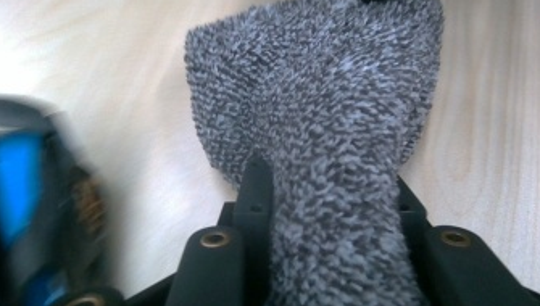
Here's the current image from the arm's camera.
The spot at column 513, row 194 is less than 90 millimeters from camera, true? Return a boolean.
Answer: False
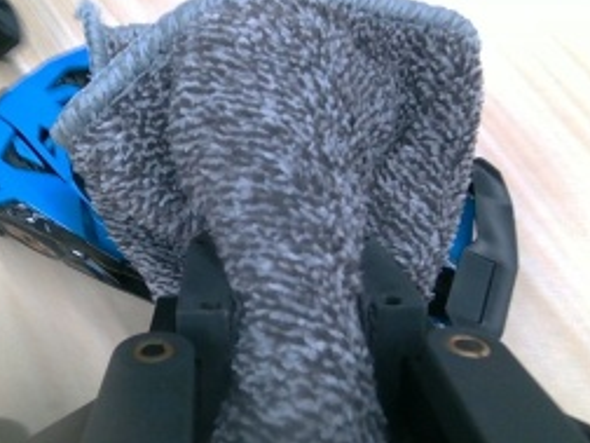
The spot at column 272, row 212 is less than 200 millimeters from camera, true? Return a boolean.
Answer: True
